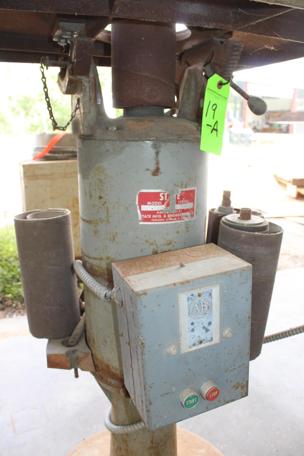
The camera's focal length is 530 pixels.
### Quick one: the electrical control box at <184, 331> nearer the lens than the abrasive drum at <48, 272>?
Yep

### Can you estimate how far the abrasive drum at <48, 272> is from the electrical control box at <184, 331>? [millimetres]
They're about 327 millimetres apart.

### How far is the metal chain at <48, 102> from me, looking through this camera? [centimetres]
About 89.6 centimetres from the camera.

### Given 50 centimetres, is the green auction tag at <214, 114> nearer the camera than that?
Nope

